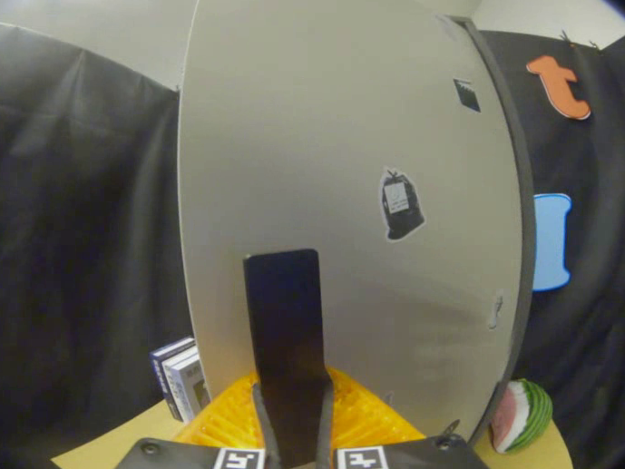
### Which is the more distant of point <83, 301> and point <151, 330>? Tell me briefly.
Point <151, 330> is deeper.

### Which is the more distant of point <129, 228> and point <92, 338>? Tell me briefly.
Point <129, 228> is deeper.

### Camera-to-point <537, 320> range, in m? No need to be exact. Tell me briefly.
Maybe 0.65 meters.

